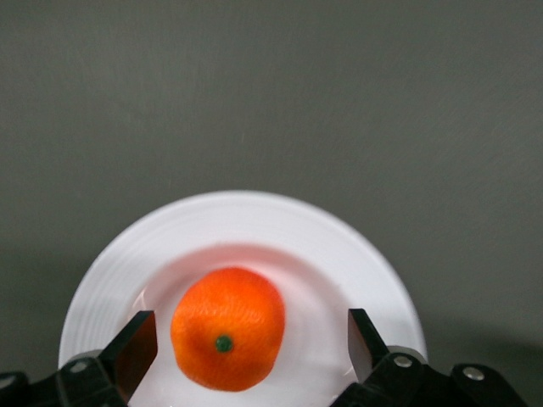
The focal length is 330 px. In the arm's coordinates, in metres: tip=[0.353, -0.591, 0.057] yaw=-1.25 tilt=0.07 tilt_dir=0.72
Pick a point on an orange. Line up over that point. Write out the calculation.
Orange: pixel (226, 331)
Going straight down, the gripper lands at: (254, 327)
Gap right in the image ≈ -0.014 m
Gap up in the image ≈ -0.001 m
Image right, in the arm's axes = (cos(yaw), sin(yaw)) = (cos(-1.25), sin(-1.25)) = (0.315, -0.949)
Image up, in the arm's axes = (-sin(yaw), cos(yaw)) = (0.949, 0.315)
Move = gap right × image right + gap up × image up = -0.014 × (0.315, -0.949) + (-0.001) × (0.949, 0.315) = (-0.005, 0.013) m
Target = tip + move = (0.353, -0.591) + (-0.005, 0.013) = (0.348, -0.578) m
Length of the move = √((-0.005)² + 0.013²) = 0.014 m
Lined up before moving (within 0.02 m)? 0.014 < 0.02, so yes
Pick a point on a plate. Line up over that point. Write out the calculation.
Plate: pixel (327, 270)
Going straight down, the gripper lands at: (254, 327)
Gap right in the image ≈ 0.041 m
Gap up in the image ≈ 0.023 m
Image right, in the arm's axes = (cos(yaw), sin(yaw)) = (cos(-1.25), sin(-1.25)) = (0.315, -0.949)
Image up, in the arm's axes = (-sin(yaw), cos(yaw)) = (0.949, 0.315)
Move = gap right × image right + gap up × image up = 0.041 × (0.315, -0.949) + 0.023 × (0.949, 0.315) = (0.035, -0.032) m
Target = tip + move = (0.353, -0.591) + (0.035, -0.032) = (0.388, -0.623) m
Length of the move = √(0.035² + (-0.032)²) = 0.047 m
Lined up before moving (within 0.02 m)? 0.047 ≥ 0.02, so no
